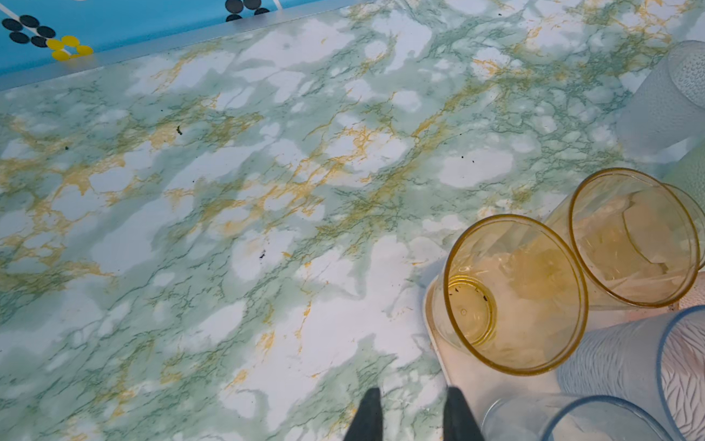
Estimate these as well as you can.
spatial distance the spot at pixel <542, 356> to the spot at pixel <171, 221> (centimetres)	33.8
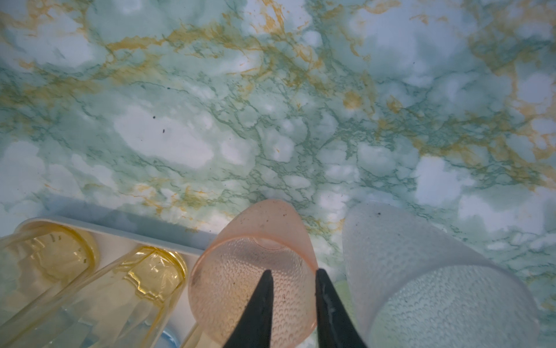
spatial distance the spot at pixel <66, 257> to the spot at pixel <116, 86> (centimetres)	15.0
